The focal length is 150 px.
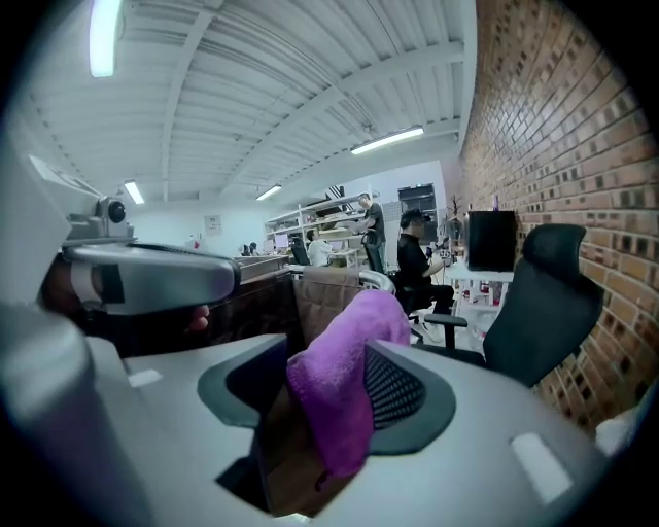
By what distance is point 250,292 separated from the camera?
0.411 meters

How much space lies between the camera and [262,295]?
1.440 ft

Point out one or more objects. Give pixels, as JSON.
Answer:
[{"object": "cloth", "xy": [345, 387]}]

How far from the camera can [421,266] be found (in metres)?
1.223
